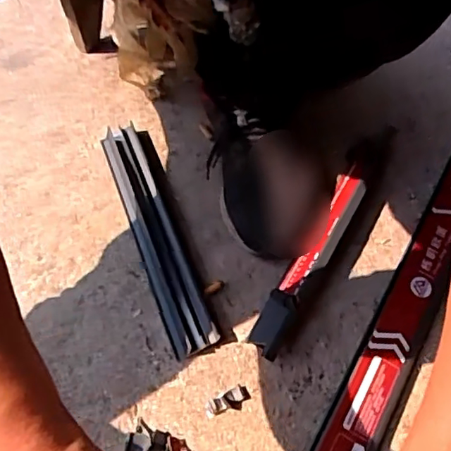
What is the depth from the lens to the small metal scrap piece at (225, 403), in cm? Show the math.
Opposite edges: (206, 414), (248, 391)
Real size across the line of sight ≈ 4.4 cm
Apparent size = sqrt((248 - 206)^2 + (414 - 391)^2) = 48 px
Focal length ≈ 550 px
Distance from the camera = focal length * real size / apparent size = 550 * 4.4 / 48 = 50.4 cm
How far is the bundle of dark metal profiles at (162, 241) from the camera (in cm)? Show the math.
Opposite edges: (120, 127), (199, 353)
Real size across the line of sight ≈ 27.1 cm
Apparent size = sqrt((199 - 120)^2 + (353 - 127)^2) = 239 px
Distance from the camera = focal length * real size / apparent size = 550 * 27.1 / 239 = 62.4 cm
